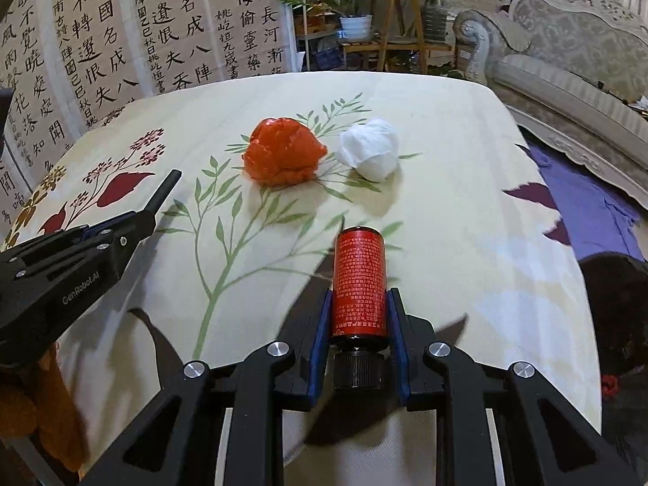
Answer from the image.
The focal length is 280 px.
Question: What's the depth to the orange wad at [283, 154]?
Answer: Depth: 16.8 centimeters.

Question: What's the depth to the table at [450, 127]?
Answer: Depth: 24.4 centimeters.

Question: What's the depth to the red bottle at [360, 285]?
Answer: Depth: 11.0 centimeters.

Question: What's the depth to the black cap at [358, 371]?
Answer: Depth: 9.4 centimeters.

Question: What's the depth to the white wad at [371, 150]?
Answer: Depth: 16.9 centimeters.

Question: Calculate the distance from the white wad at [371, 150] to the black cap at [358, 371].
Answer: It's about 12.7 centimeters.

